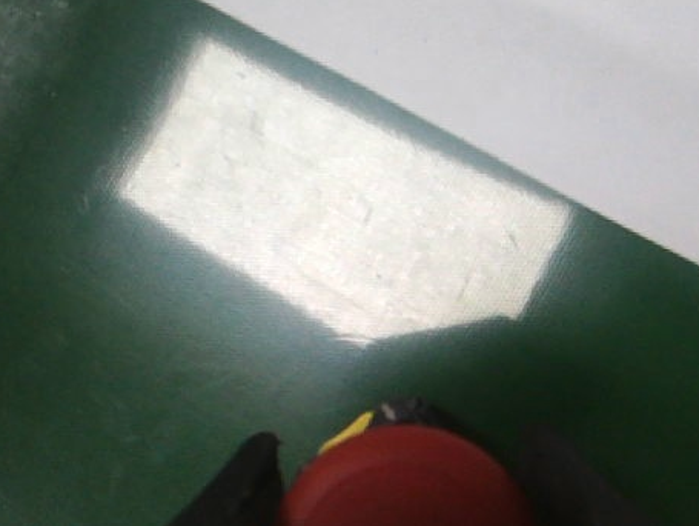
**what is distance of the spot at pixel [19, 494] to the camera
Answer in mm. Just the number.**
184

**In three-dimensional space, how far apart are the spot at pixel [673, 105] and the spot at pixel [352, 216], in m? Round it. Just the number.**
0.13

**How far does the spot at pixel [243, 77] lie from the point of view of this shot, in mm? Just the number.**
192

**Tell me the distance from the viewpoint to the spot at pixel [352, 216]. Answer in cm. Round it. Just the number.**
18

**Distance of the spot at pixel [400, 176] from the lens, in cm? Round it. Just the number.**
18

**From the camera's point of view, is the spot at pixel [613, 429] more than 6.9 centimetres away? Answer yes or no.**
Yes

